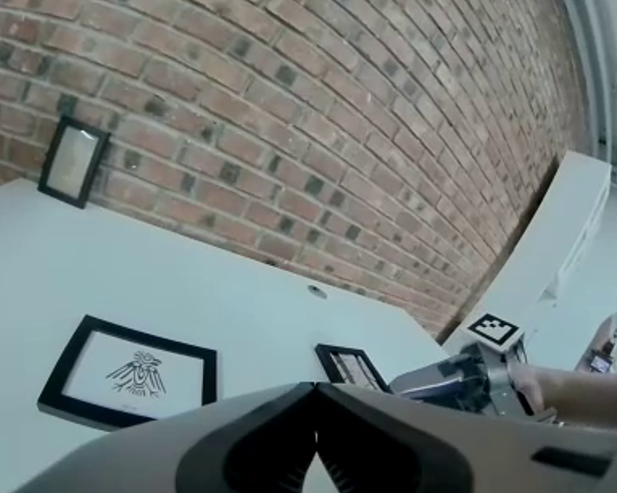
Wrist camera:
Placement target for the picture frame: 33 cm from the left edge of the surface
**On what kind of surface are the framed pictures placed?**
The framed pictures are on a plain white surface.

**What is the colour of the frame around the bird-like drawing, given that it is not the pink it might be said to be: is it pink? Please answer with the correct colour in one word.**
Black

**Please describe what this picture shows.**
The picture shows several dark-framed pictures on a white surface beside a brick wall, with a hand and a device bearing a black-and-white square marker at the right.

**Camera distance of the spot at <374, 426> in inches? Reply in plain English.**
Estimated at 2.6 in.

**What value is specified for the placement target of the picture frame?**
The specified value is 33 cm from the left edge of the surface.

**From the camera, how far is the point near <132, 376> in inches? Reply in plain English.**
Roughly 6.7 in.

